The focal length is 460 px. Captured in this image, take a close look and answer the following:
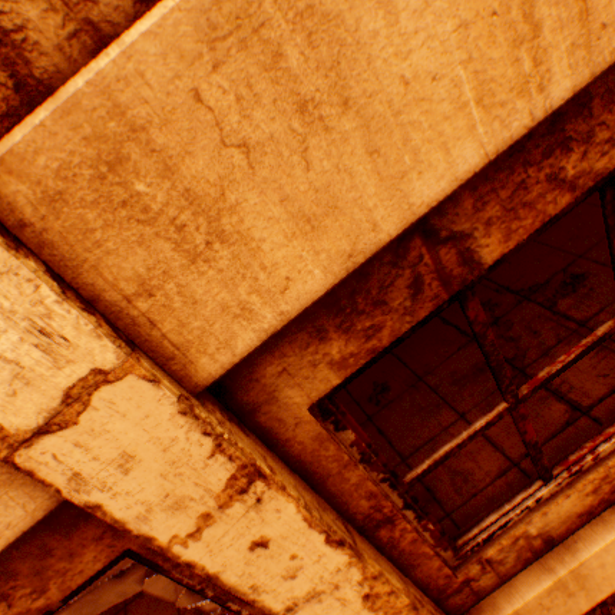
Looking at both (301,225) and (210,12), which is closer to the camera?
(210,12)

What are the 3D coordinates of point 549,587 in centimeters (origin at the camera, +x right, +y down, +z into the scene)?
(132, 154, 245)

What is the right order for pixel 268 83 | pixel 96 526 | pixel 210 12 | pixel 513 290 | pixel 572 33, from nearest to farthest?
pixel 210 12 → pixel 268 83 → pixel 572 33 → pixel 96 526 → pixel 513 290

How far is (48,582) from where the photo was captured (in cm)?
138

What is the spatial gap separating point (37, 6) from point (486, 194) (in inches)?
46.4

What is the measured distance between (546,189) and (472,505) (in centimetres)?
226

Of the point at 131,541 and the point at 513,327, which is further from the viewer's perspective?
the point at 513,327

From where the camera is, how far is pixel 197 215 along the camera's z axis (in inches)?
39.6

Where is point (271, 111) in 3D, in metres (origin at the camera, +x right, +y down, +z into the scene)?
(-0.08, -0.39, 0.99)

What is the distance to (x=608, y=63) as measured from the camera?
49.2 inches

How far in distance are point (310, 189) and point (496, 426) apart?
285 centimetres

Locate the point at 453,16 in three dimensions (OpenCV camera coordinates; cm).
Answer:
(30, -60, 106)

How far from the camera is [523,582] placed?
97.5 inches

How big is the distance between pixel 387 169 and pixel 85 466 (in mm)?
1015

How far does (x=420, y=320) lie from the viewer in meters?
1.60

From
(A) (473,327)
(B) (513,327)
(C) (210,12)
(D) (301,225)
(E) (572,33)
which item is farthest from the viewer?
(B) (513,327)

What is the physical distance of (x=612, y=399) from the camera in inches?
121

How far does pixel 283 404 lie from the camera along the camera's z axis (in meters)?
1.45

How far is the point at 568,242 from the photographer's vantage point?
14.1 ft

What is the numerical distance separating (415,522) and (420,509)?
0.06 metres

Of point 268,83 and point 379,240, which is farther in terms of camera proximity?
point 379,240

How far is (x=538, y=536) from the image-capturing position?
2.43 metres

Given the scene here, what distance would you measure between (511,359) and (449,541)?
5.96 feet
